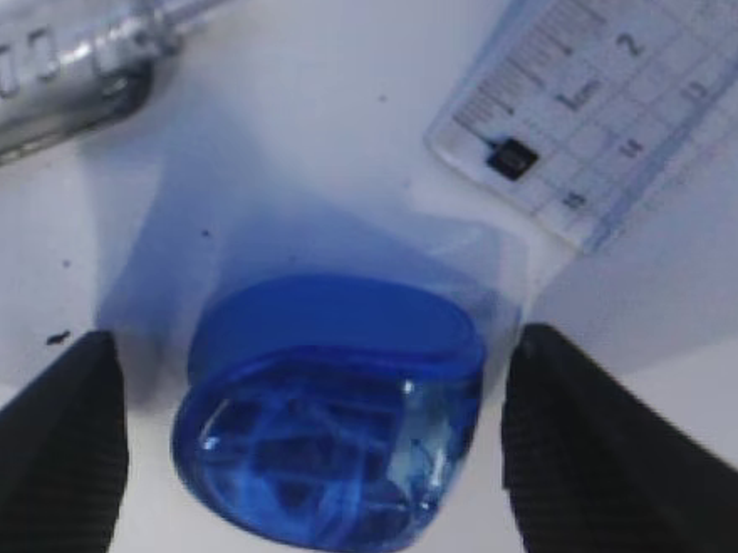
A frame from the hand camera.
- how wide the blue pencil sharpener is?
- It measures about 1.6 inches.
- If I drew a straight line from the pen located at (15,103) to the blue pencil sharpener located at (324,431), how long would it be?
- Around 2.2 inches.
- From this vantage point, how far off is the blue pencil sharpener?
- 4.2 inches.
